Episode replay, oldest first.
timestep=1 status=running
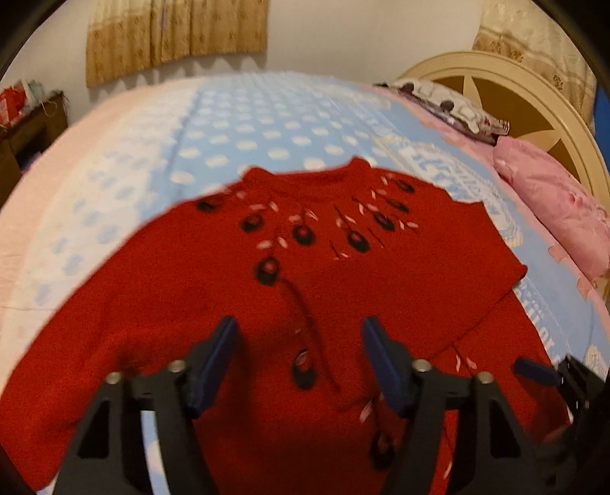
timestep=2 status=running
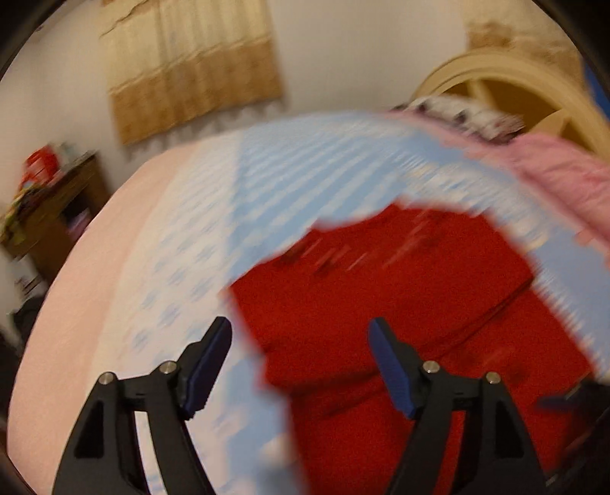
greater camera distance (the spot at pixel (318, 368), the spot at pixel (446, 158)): the spot at pixel (446, 158)
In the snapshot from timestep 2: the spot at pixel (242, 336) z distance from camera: 246 mm
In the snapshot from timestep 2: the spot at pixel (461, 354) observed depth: 177 mm
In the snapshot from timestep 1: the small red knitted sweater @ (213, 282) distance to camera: 170 mm
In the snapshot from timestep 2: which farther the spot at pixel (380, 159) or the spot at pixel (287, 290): the spot at pixel (380, 159)
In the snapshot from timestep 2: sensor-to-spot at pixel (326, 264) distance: 304 mm
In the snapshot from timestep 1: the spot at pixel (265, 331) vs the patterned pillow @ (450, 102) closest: the spot at pixel (265, 331)
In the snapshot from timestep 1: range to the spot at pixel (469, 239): 235 mm
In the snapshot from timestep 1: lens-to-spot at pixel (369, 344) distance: 104 mm
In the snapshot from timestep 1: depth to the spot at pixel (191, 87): 587 mm
